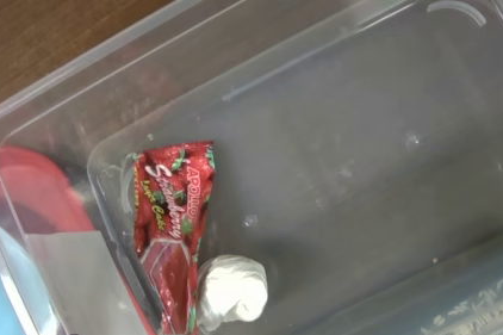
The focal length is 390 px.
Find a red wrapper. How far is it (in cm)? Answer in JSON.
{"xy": [175, 167], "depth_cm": 25.9}
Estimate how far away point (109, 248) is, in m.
0.25
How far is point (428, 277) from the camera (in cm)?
25.4
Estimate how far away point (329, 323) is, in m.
0.26
